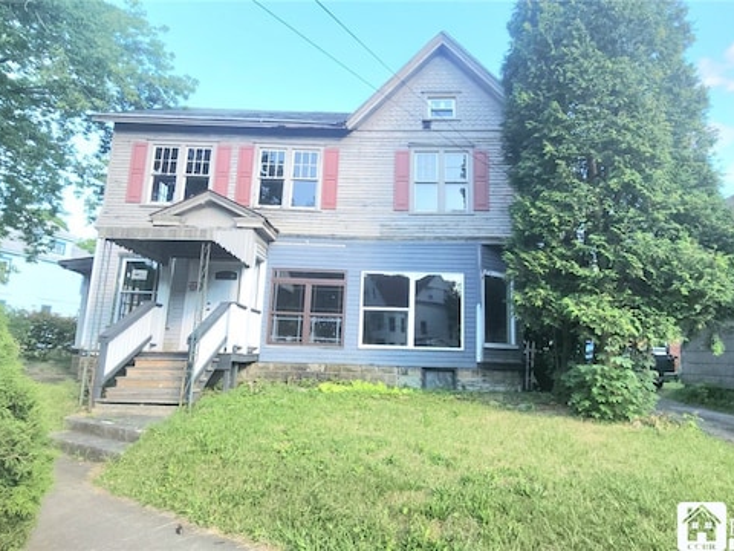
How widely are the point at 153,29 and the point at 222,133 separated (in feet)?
26.6

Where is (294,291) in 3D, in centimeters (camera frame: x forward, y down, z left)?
(1182, 39, 178)

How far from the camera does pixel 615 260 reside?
25.6ft

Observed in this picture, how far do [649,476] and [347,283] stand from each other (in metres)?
8.07

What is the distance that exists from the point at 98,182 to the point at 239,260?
869 cm

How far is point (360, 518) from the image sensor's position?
4056 mm

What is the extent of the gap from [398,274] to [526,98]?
4.88m

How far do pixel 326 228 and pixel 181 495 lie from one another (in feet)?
26.3

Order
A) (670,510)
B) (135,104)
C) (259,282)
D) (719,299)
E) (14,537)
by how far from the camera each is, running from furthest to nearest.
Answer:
1. (135,104)
2. (259,282)
3. (719,299)
4. (670,510)
5. (14,537)

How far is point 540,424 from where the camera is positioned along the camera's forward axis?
688 cm

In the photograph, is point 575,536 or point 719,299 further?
point 719,299

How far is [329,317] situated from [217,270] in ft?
9.67

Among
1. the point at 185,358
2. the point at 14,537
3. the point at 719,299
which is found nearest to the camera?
the point at 14,537

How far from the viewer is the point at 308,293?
11.7 meters

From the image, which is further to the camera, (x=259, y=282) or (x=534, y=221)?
(x=259, y=282)

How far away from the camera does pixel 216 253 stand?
36.6ft

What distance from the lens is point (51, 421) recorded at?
11.7ft

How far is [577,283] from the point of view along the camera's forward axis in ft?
26.3

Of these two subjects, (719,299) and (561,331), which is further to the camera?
(561,331)

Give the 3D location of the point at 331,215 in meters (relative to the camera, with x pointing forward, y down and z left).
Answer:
(12.11, -1.54, 0.90)

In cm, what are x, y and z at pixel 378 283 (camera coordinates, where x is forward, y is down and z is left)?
(1171, 20, -30)

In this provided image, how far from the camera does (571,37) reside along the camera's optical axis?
8732 millimetres

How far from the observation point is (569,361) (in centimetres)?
904
